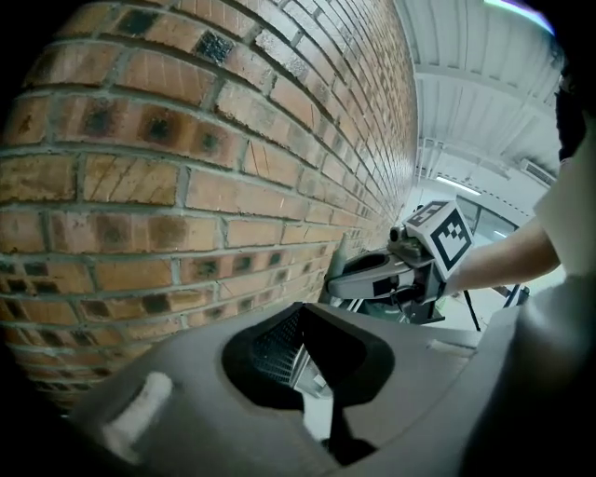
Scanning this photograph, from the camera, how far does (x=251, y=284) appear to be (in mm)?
287

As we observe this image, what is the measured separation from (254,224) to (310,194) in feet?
0.48

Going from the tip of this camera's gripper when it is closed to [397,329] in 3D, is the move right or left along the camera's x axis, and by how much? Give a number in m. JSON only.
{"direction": "right", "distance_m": 0.040}

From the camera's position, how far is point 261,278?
0.30 meters

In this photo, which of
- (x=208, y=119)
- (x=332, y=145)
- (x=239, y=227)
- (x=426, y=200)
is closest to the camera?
(x=208, y=119)

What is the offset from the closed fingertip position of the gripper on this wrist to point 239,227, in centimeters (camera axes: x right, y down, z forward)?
(-10.4, -6.8, 10.5)

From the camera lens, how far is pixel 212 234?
18.5 centimetres

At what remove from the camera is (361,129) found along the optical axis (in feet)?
1.16

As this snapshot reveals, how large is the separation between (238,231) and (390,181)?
41.63 inches

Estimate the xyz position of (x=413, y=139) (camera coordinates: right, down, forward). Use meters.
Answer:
(1.460, -1.250, 1.287)

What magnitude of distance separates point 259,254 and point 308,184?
0.585 feet

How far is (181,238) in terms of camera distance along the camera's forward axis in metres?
0.15

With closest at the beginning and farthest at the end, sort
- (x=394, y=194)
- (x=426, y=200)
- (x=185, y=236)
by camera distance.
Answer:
(x=185, y=236) < (x=394, y=194) < (x=426, y=200)

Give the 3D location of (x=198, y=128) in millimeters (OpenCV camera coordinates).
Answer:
(-116, -125, 116)

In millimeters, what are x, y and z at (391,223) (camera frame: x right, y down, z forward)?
(1323, -196, 1817)

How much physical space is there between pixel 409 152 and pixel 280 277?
190.0 centimetres

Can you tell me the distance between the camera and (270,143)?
19.1 centimetres

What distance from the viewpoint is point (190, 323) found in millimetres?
202

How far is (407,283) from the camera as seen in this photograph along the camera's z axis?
0.14 m

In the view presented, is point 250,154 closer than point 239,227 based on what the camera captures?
Yes

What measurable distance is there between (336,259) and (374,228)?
978 mm

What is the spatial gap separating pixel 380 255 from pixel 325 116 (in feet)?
0.95

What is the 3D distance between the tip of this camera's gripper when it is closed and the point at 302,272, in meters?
0.33

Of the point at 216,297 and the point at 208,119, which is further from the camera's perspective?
the point at 216,297

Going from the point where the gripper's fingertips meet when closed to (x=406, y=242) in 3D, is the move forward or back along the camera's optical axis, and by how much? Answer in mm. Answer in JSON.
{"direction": "forward", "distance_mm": 47}

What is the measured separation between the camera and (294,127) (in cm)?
20.5

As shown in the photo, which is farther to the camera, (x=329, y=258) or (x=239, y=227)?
(x=329, y=258)
